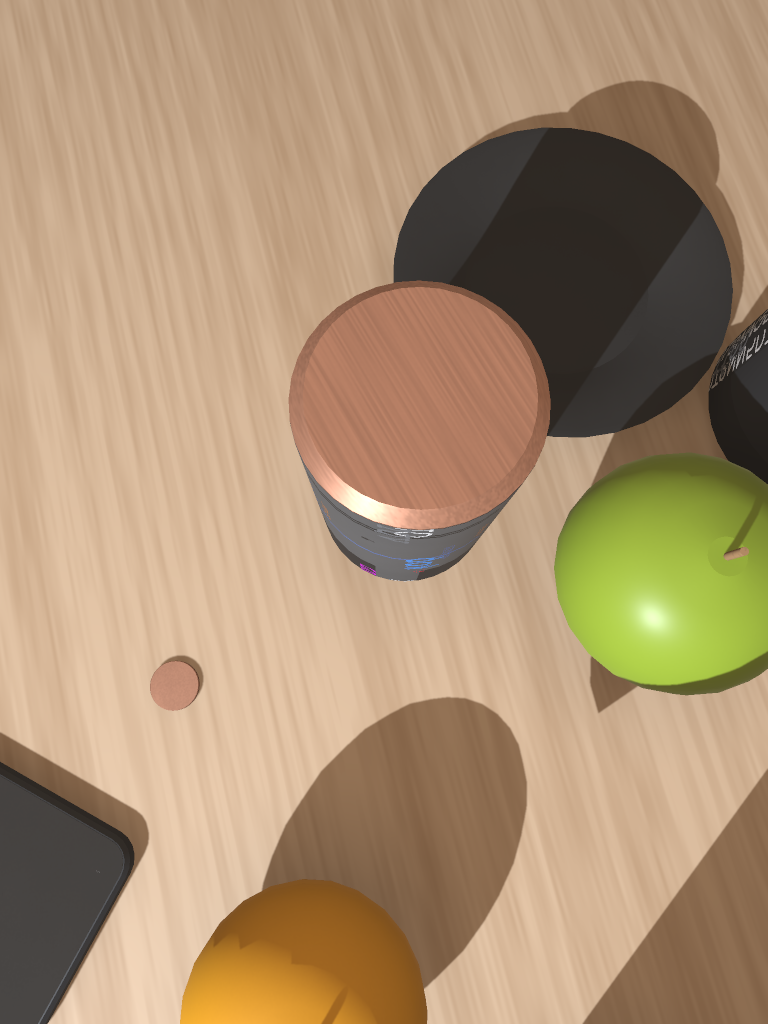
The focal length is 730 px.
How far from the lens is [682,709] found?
0.928ft

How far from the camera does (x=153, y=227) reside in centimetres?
32.4

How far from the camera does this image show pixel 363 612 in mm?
290

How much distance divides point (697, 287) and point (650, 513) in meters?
0.134

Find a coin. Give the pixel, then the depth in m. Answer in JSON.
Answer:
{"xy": [174, 685], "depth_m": 0.282}

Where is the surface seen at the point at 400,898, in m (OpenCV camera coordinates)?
(0.006, 0.142, 0.269)

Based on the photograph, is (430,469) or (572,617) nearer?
(430,469)

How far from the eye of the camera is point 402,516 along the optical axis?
175mm

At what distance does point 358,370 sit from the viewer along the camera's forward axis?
0.593ft

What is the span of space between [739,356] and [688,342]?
0.026 meters

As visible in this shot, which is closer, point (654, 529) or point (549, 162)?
point (654, 529)

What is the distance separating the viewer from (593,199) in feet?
1.050

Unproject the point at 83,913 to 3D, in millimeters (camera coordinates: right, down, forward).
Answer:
(-107, 143, 259)

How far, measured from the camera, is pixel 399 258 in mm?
305

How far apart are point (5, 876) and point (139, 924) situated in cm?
5.1

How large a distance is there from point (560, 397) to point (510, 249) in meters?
0.073

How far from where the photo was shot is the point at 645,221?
31.6cm

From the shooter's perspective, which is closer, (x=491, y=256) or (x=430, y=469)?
(x=430, y=469)
